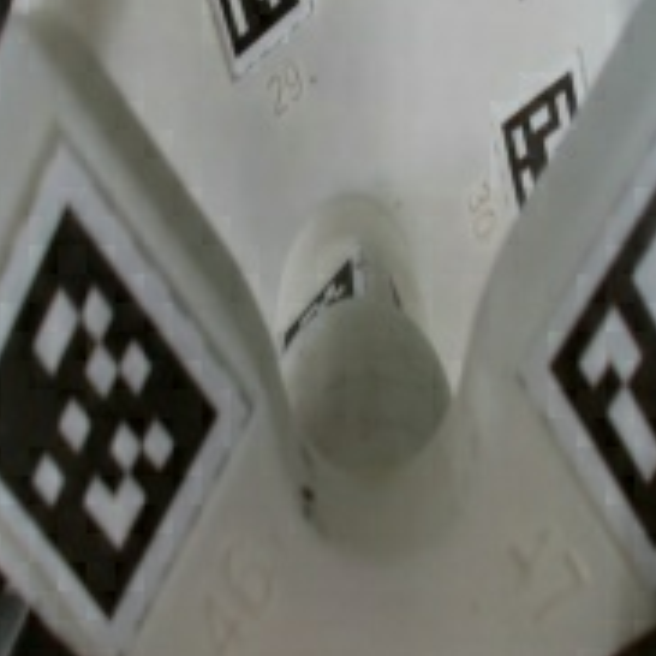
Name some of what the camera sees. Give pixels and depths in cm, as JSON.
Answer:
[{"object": "leg", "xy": [376, 380], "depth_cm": 8.4}, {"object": "disc", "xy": [347, 55], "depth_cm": 15.8}]

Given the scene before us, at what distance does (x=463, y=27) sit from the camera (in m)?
0.156

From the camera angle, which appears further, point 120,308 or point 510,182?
point 510,182

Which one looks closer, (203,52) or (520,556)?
(520,556)

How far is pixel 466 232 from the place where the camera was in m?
0.168

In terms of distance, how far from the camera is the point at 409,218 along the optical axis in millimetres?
167

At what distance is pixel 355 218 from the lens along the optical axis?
0.162 metres

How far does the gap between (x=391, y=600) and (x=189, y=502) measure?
0.88 inches

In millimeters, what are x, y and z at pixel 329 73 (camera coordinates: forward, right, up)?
(159, 1, 40)

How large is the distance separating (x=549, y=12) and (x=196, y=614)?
0.443ft

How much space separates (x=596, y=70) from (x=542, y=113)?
15mm

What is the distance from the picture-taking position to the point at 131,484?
0.056 meters

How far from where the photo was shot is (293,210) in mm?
166

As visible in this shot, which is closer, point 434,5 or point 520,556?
point 520,556

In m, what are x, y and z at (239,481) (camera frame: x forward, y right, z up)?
(0.057, -0.009, -0.009)

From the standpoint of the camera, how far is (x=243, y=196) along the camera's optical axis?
0.165m

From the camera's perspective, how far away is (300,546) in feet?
0.196
